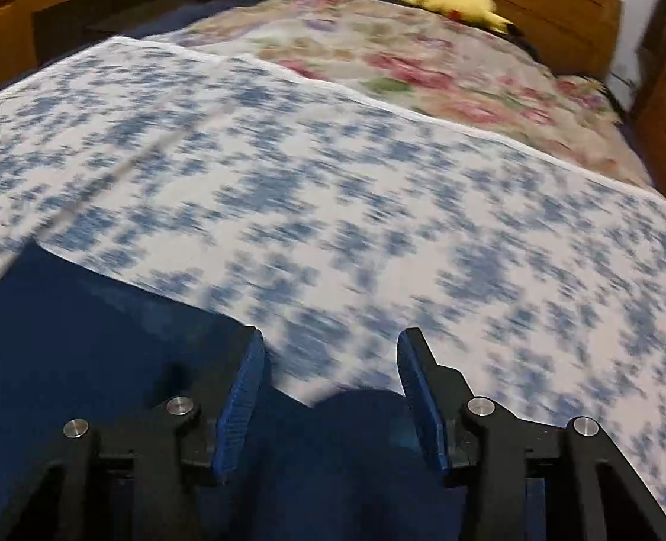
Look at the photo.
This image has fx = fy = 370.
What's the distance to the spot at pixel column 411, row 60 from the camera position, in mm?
697

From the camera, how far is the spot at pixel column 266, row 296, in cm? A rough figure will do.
25

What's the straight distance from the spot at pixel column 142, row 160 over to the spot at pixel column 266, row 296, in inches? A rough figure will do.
8

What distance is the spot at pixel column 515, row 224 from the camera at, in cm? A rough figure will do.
35

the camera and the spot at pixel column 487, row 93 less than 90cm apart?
yep

